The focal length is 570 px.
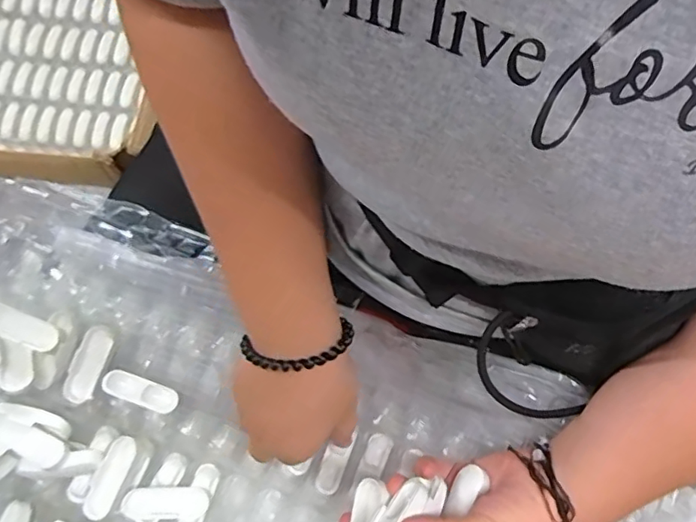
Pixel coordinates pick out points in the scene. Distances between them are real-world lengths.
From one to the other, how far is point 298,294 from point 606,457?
222 millimetres

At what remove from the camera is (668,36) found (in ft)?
0.527

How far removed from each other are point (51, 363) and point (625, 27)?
50.1 cm

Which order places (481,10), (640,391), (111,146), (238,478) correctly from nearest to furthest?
(481,10), (640,391), (238,478), (111,146)

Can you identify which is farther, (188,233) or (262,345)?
(188,233)

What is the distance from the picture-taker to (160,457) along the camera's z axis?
0.509 metres

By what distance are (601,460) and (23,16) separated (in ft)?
3.900

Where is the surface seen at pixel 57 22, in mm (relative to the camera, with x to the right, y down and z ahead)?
(-489, -409, 1097)

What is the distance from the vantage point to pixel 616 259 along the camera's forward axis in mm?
215

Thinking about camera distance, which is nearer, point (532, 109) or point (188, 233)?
point (532, 109)

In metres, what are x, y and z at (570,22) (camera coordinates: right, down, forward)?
(0.069, -0.073, 0.170)

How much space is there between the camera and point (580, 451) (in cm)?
34.2

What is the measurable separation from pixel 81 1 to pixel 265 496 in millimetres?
967

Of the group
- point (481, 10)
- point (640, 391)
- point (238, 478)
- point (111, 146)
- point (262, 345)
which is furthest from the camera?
point (111, 146)

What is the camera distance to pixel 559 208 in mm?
207

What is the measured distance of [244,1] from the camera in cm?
20.6

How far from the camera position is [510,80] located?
0.584 ft

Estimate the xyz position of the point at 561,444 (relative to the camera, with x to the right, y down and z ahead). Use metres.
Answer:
(0.143, 0.122, 0.357)

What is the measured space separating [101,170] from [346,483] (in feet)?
1.640

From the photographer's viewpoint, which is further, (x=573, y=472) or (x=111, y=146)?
(x=111, y=146)

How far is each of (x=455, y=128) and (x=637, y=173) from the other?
0.066 m

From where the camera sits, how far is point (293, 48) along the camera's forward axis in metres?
0.213

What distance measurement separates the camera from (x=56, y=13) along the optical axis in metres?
1.101
